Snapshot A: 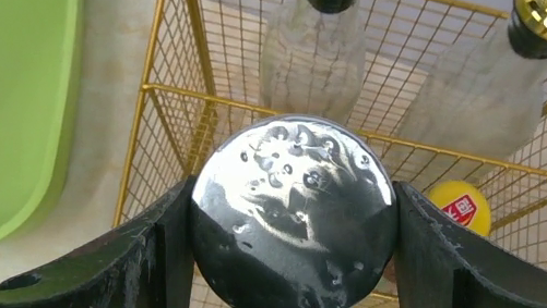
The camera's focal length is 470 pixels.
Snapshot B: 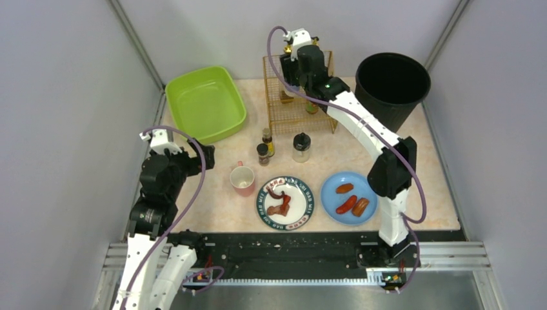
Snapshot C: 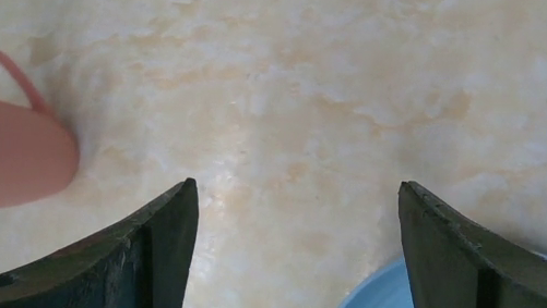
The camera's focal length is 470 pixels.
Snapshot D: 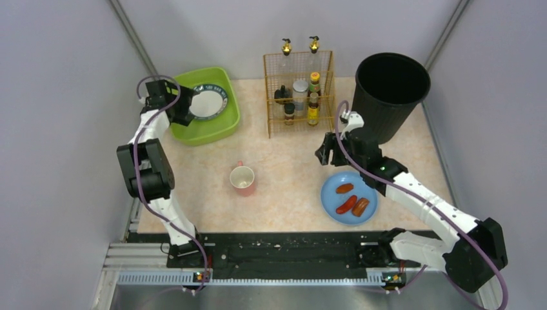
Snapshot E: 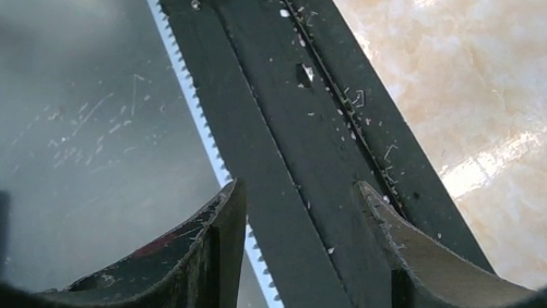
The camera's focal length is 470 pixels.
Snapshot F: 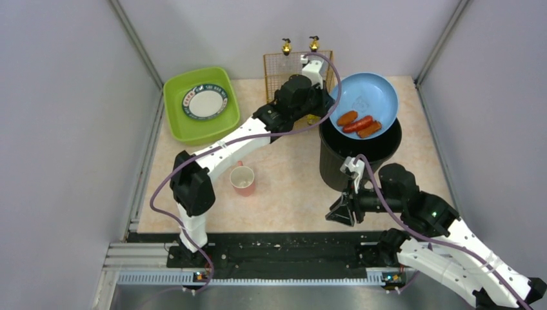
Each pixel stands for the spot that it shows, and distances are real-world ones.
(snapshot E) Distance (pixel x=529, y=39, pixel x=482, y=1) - 4 cm
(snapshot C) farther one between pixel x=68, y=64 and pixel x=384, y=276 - pixel x=68, y=64
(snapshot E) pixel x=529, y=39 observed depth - 30 cm
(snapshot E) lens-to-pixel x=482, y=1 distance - 32 cm
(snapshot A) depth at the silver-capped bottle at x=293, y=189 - 13 cm
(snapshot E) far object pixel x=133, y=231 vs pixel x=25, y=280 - pixel x=25, y=280
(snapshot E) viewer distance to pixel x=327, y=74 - 38 cm
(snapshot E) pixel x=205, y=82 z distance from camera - 44 cm
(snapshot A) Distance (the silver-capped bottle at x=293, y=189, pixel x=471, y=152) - 17 cm
